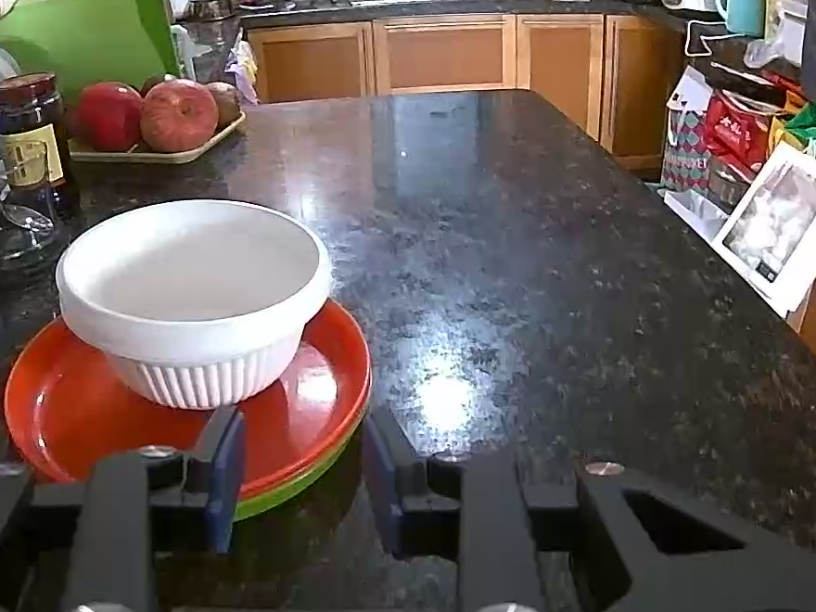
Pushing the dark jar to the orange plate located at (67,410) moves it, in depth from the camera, closer
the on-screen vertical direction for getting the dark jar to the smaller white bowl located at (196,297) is down
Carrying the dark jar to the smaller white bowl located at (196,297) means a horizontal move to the right in the frame.
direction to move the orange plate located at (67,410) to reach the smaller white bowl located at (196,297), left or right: right
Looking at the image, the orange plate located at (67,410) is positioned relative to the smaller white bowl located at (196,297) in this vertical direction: down.
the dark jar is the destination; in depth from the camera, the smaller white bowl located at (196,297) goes farther
